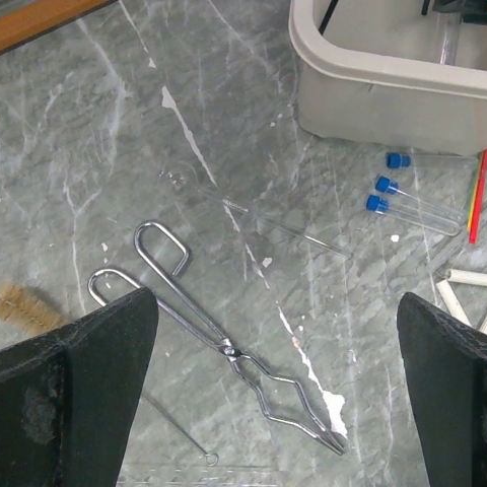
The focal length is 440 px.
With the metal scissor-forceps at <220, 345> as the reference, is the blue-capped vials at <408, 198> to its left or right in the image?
right
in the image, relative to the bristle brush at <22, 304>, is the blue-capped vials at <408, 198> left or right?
right
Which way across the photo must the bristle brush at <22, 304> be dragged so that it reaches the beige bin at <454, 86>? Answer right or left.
right
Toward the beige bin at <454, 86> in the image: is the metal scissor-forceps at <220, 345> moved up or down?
up
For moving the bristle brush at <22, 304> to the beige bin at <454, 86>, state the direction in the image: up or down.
up
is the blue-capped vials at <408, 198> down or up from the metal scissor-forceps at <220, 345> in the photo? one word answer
up
